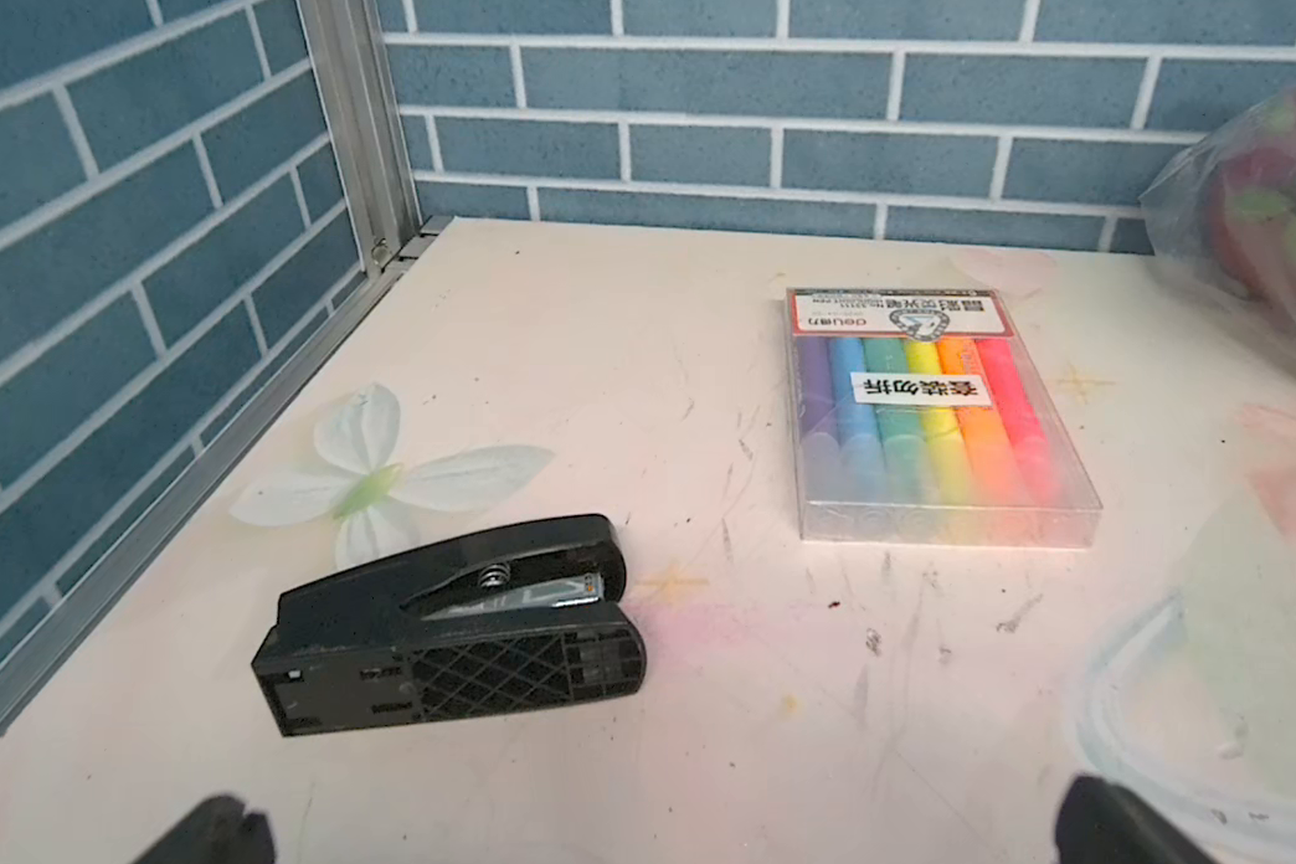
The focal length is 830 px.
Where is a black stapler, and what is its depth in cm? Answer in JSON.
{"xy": [484, 625], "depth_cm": 23.1}
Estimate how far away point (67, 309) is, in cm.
34.6
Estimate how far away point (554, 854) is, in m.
0.205
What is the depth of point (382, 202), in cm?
51.7
